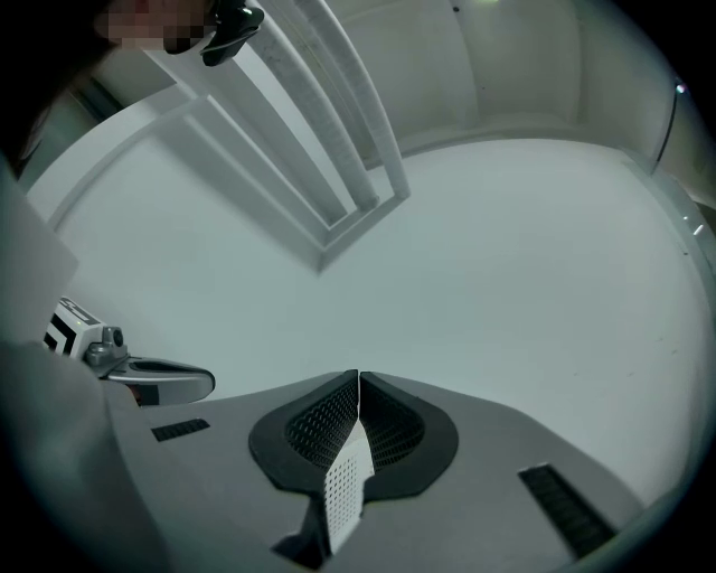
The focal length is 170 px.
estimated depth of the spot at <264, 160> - 610 millimetres.
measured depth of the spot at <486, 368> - 393 millimetres.
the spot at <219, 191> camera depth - 437 millimetres.
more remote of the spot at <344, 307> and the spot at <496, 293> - The spot at <344, 307>.
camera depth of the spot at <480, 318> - 461 millimetres.
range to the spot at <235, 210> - 497 millimetres.
